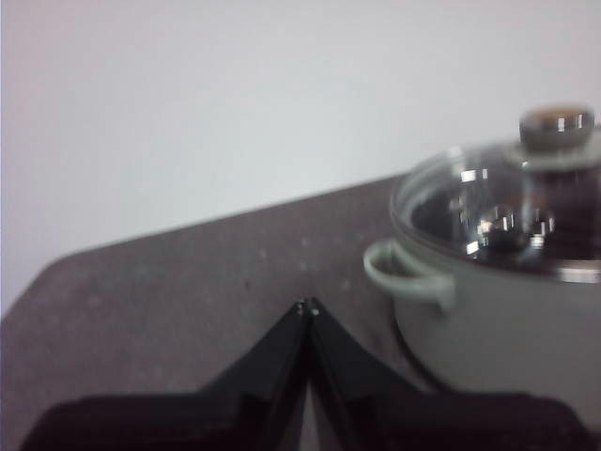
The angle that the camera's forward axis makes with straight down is 66 deg.
